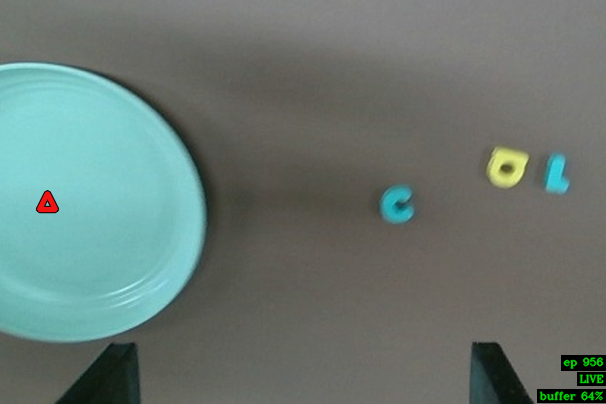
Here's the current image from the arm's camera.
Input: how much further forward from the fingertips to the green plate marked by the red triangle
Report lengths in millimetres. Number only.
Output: 225
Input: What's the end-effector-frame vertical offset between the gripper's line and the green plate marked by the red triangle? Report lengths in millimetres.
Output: 1 up
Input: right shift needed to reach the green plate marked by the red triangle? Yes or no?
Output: no
